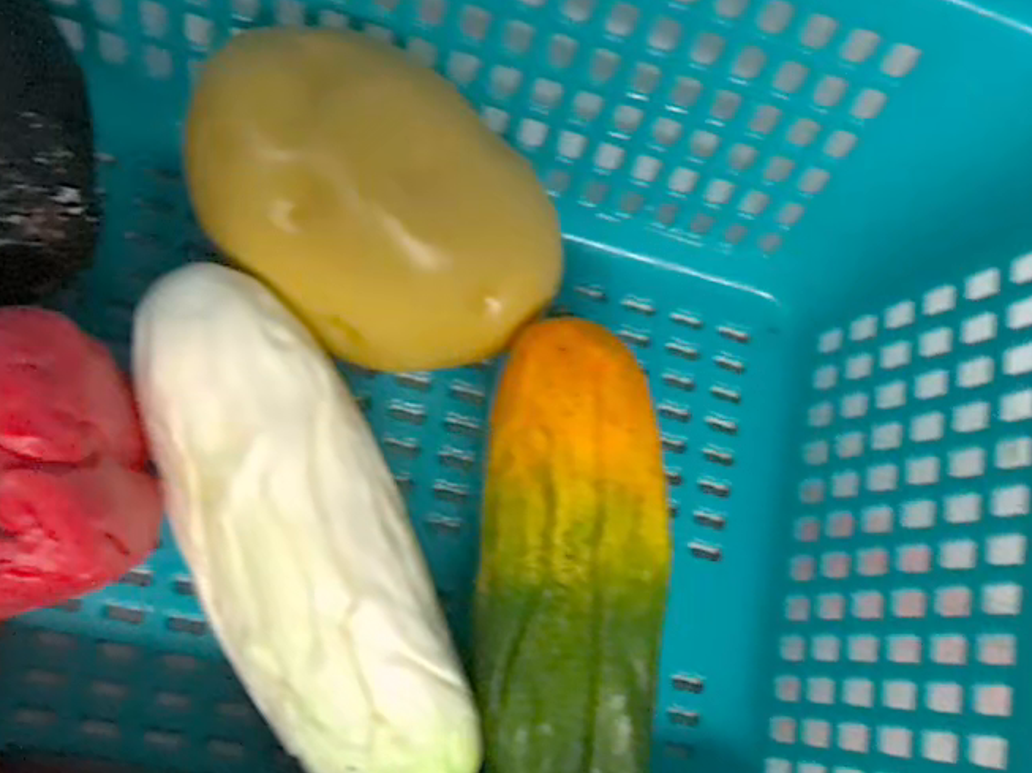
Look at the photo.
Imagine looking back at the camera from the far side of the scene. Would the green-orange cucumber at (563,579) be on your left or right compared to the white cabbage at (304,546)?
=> left
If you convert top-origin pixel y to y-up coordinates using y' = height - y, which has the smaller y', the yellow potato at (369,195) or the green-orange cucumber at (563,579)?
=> the green-orange cucumber
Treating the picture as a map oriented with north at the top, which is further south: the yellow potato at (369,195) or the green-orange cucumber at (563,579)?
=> the green-orange cucumber
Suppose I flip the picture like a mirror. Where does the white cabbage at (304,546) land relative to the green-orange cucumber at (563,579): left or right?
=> right
